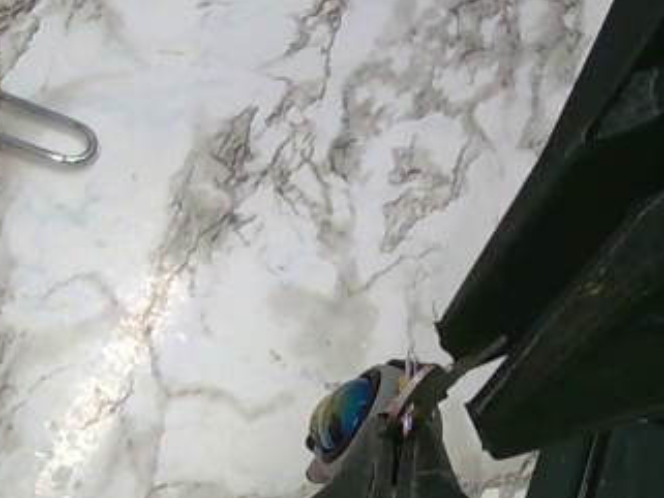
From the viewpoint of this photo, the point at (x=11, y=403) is 340 millimetres away.
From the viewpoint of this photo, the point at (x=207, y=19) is 452 millimetres away.
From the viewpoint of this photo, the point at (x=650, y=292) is 111 millimetres away.
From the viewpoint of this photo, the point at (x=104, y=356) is 359 millimetres away.
